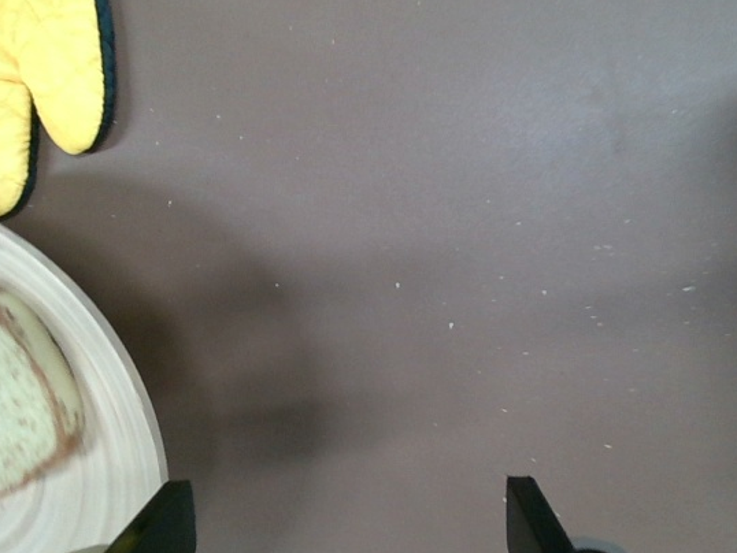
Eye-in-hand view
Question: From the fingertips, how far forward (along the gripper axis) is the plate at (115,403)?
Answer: The plate at (115,403): 12.5 centimeters.

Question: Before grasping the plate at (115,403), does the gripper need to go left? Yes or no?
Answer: yes

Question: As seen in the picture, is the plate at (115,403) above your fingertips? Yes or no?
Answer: Yes.

